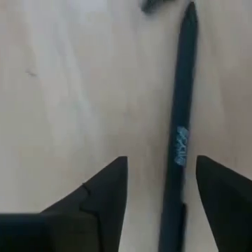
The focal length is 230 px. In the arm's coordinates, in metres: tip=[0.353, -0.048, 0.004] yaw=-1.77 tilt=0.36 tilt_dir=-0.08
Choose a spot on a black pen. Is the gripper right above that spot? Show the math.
Black pen: at (178, 146)
Where the gripper would land: (162, 164)
Error right in the picture ≈ 0.007 m
Error up in the picture ≈ 0.009 m
Picture right, in the arm's axes = (cos(yaw), sin(yaw)) = (cos(-1.77), sin(-1.77)) = (-0.198, -0.980)
Picture up, in the arm's axes = (-sin(yaw), cos(yaw)) = (0.980, -0.198)
Move = error right * picture right + error up * picture up = 0.007 * (-0.198, -0.980) + 0.009 * (0.980, -0.198) = (0.007, -0.009) m
New position = tip + move = (0.353, -0.048) + (0.007, -0.009) = (0.360, -0.057) m
Distance to move = sqrt(0.007^2 + (-0.009)^2) = 0.011 m
Lined up (within 0.02 m)? 0.011 < 0.02, so yes
